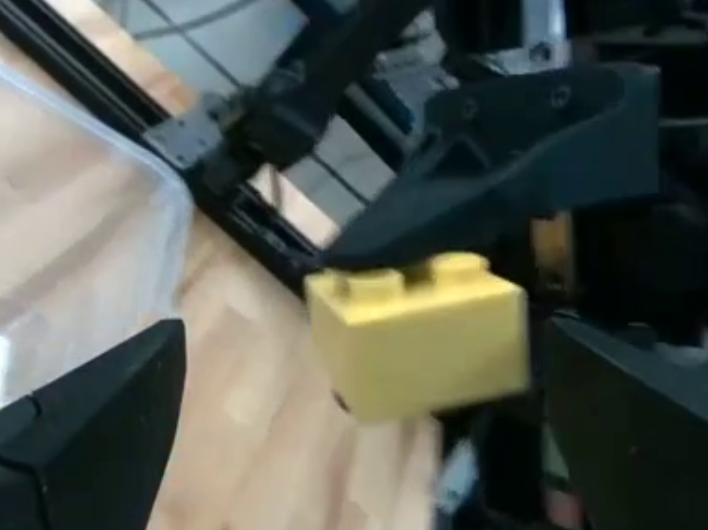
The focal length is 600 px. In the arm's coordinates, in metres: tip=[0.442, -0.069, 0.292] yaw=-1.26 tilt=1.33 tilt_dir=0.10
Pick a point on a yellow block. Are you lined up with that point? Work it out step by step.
Yellow block: at (422, 333)
Going straight down, the gripper lands at: (361, 340)
Error right in the image ≈ 0.006 m
Error up in the image ≈ -0.002 m
Image right, in the arm's axes = (cos(yaw), sin(yaw)) = (cos(-1.26), sin(-1.26)) = (0.306, -0.952)
Image up, in the arm's axes = (-sin(yaw), cos(yaw)) = (0.952, 0.306)
Move = error right * image right + error up * image up = 0.006 * (0.306, -0.952) + (-0.002) * (0.952, 0.306) = (0.000, -0.006) m
Target = tip + move = (0.442, -0.069) + (0.000, -0.006) = (0.442, -0.075) m
Length of the move = sqrt(0.000^2 + (-0.006)^2) = 0.006 m
Lined up (within 0.02 m)? 0.006 < 0.02, so yes
